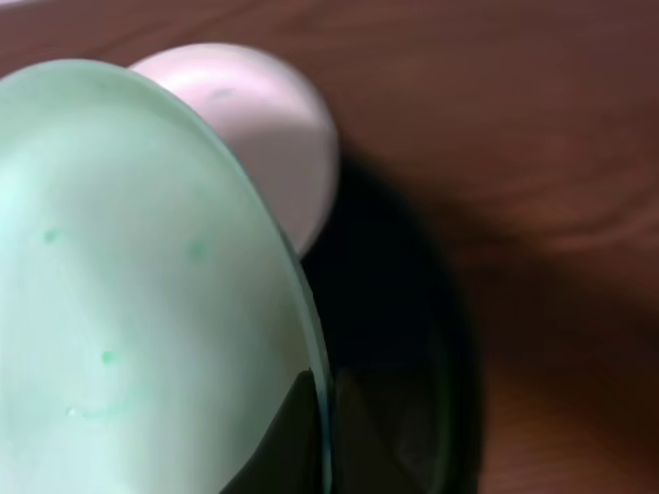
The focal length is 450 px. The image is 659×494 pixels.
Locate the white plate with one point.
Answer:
(262, 117)

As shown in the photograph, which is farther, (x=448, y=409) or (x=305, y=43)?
(x=305, y=43)

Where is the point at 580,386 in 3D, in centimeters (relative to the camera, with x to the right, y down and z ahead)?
(14.2, 7.9, 25.4)

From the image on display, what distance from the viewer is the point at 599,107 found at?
327 millimetres

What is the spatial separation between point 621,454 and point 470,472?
8.1 centimetres

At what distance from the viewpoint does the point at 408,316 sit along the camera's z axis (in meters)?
0.276

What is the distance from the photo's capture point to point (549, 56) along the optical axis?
34.9 cm

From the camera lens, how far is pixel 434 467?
24.2cm

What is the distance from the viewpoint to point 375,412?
0.256 meters

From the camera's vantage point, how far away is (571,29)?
0.358 m

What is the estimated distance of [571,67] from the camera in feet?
1.125

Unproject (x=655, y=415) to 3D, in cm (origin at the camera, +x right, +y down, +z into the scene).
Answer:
(17.8, 9.2, 24.6)

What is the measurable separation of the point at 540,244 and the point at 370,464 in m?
0.267

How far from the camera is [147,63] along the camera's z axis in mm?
351

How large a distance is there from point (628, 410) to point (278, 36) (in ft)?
1.209

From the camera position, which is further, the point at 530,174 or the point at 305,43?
the point at 305,43

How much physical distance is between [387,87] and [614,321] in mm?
226

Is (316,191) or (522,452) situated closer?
(522,452)
